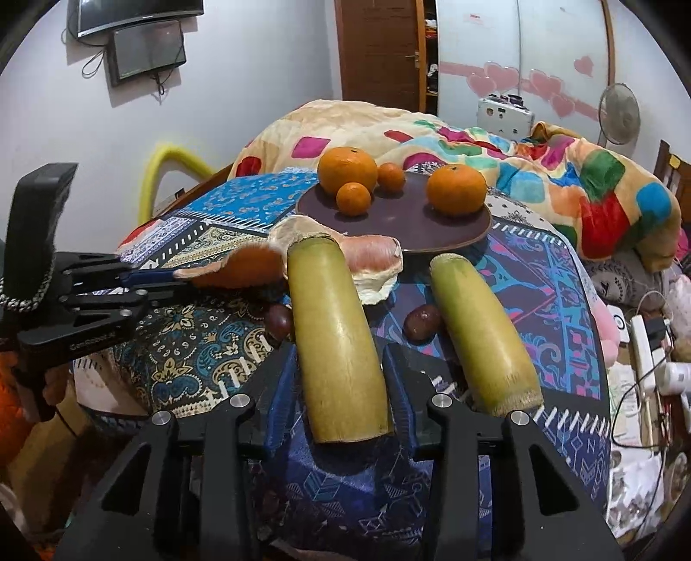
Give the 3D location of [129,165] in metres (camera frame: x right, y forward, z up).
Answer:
(-0.946, 0.846, 0.551)

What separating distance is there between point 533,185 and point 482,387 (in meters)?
0.545

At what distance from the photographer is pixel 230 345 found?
0.159 m

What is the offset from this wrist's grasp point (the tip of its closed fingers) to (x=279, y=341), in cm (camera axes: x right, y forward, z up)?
(-3.6, 2.8, 0.3)

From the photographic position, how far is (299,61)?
5.417 ft

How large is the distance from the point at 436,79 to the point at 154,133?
1895mm

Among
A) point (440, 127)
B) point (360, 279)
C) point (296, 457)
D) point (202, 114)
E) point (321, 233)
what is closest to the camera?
point (296, 457)

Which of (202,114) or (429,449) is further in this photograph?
(202,114)

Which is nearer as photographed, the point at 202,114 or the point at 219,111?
the point at 202,114

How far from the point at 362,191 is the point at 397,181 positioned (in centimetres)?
6.7

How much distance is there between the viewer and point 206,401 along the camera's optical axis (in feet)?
0.412

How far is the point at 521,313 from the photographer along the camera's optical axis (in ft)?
0.529

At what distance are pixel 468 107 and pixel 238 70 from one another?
5.271ft

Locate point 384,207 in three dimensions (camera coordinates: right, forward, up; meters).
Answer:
(0.050, 0.274, 0.083)

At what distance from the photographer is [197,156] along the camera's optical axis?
1.195m

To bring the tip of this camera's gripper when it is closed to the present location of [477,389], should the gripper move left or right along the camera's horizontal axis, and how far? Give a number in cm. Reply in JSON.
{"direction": "right", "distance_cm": 6.8}

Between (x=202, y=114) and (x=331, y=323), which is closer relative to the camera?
(x=331, y=323)

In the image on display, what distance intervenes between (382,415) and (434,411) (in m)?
0.031

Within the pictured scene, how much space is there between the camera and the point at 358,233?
0.239 meters

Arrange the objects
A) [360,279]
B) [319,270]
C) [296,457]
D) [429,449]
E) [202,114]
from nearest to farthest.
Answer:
[429,449] < [296,457] < [319,270] < [360,279] < [202,114]

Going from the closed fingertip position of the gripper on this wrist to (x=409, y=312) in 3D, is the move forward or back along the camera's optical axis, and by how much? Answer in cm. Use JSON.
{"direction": "forward", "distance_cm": 4.2}

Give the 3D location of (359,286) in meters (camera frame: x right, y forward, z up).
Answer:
(0.013, 0.164, 0.000)

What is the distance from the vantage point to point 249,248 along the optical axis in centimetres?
15.4

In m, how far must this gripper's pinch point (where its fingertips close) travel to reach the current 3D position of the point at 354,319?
0.024

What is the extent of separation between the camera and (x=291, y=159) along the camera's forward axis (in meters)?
0.616

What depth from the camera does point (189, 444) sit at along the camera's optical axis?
6.0 cm

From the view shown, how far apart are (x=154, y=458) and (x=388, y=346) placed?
0.320ft
